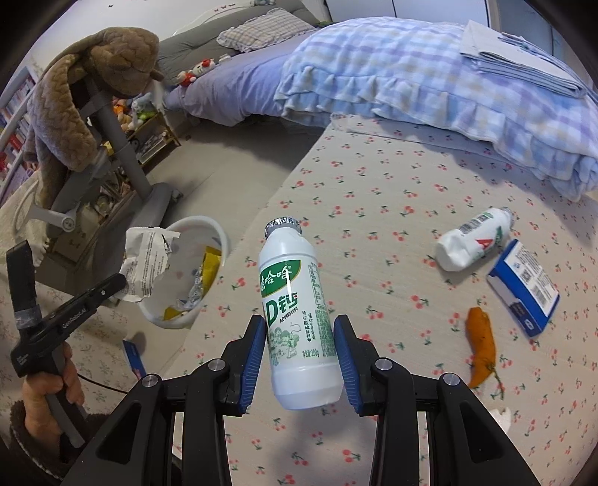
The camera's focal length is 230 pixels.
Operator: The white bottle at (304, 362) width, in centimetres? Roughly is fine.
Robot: 3
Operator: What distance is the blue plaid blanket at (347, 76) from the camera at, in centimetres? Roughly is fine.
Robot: 31
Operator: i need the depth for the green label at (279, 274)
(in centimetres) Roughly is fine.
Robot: 12
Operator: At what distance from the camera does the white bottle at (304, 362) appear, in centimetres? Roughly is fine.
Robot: 10
